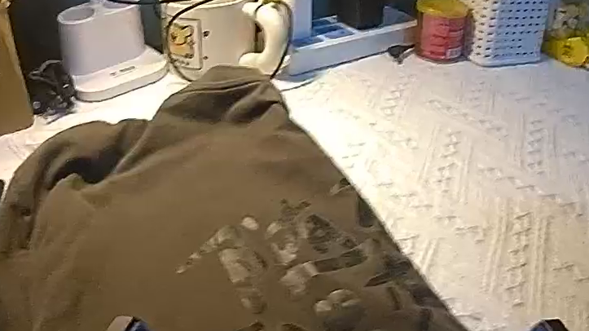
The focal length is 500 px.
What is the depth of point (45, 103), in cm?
41.4
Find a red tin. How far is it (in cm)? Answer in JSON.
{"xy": [442, 28], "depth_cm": 51.6}
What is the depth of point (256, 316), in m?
0.249
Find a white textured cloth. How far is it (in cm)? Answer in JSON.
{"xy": [587, 205], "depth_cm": 35.8}
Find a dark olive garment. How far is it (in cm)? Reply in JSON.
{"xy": [213, 302], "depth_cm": 25.2}
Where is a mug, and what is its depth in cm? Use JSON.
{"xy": [213, 28], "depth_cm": 45.0}
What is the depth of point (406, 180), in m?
0.373
